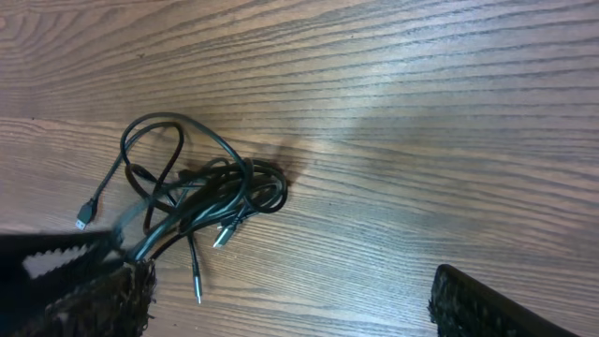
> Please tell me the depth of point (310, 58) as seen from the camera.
9.9 in
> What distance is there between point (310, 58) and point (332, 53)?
0.8 in
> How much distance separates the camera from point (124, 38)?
12.3 in
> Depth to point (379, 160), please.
9.8 in
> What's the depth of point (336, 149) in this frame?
10.2 in
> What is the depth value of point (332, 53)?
9.6 in
